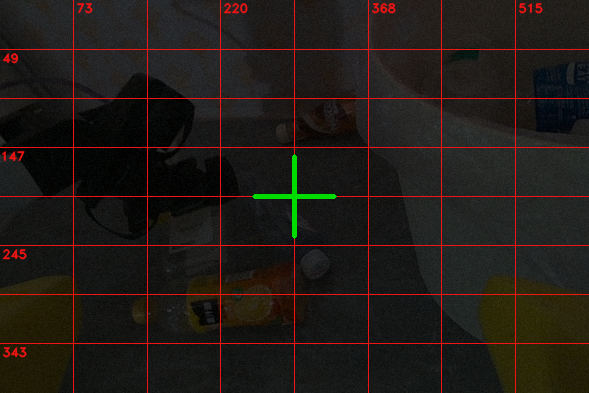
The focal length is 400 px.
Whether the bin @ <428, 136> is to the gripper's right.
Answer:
Yes.
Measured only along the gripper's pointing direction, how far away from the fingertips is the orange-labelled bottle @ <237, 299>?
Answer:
Approx. 244 mm.
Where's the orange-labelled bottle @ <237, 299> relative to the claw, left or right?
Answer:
Left.
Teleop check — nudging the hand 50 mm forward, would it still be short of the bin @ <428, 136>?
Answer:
Yes.
